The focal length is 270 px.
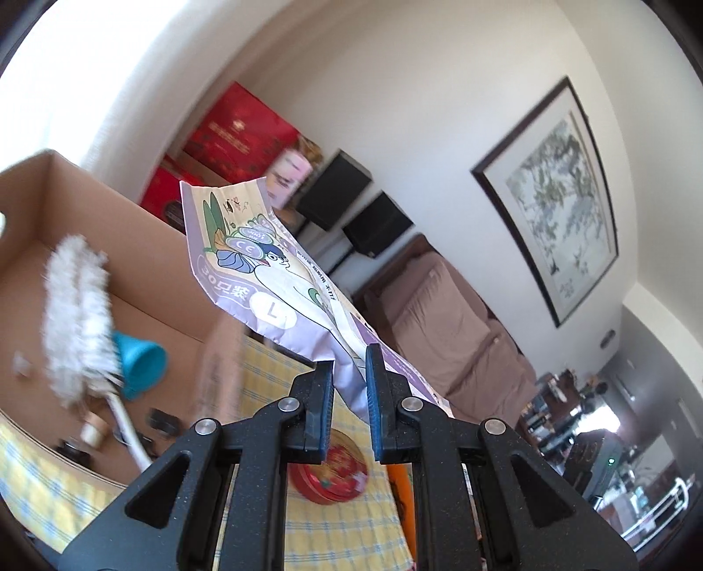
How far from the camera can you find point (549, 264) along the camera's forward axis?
4.748 feet

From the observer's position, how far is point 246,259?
117 mm

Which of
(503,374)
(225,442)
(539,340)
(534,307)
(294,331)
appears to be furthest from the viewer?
(539,340)

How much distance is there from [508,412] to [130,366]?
85.22 inches

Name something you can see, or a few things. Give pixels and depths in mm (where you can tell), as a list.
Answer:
- teal cup [143,365]: 212 mm
- red round tin [334,477]: 275 mm
- pack [264,281]: 111 mm
- open brown cardboard box [145,246]: 237 mm
- white fluffy duster [74,316]

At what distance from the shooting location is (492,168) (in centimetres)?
108.4

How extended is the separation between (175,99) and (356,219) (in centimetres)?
77.7

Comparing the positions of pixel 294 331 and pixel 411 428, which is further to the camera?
pixel 294 331

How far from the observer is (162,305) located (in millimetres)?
279

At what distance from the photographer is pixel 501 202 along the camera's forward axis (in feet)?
3.890

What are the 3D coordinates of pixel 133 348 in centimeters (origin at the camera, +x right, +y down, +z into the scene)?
(-21.2, 6.5, 19.8)

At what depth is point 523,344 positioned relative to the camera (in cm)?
182.2

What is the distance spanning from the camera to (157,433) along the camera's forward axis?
20.0cm

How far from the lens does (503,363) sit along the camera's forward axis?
4.718 feet

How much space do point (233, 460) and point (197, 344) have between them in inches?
12.47

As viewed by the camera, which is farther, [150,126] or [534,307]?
[534,307]

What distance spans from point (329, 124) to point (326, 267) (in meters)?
0.609

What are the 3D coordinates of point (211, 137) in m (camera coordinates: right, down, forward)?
(-0.325, -0.343, 0.516)
